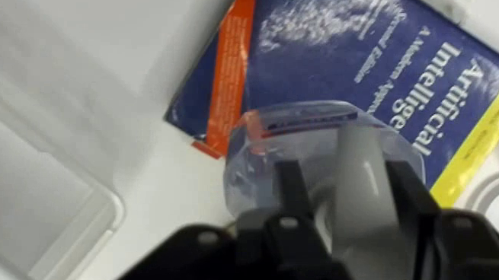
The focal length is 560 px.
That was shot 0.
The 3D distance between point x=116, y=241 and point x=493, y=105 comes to 344 millimetres.
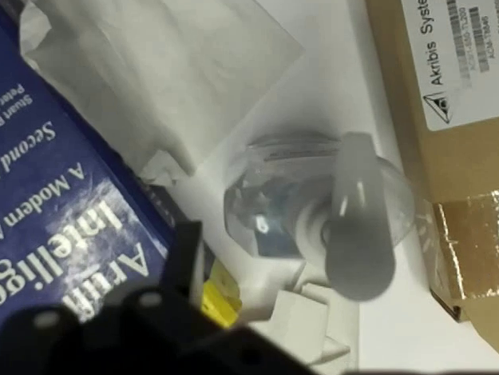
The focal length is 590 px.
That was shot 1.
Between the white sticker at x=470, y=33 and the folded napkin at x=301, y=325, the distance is 172 millimetres.
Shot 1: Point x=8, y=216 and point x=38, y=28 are 88 millimetres apart.
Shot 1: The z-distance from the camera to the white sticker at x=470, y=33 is 263 millimetres.
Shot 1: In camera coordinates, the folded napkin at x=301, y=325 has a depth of 324 millimetres.
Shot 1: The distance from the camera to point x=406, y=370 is 340 millimetres.
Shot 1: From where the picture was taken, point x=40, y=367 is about 95 millimetres away.
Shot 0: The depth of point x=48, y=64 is 470 millimetres.
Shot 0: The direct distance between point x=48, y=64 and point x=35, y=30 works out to 30 millimetres.
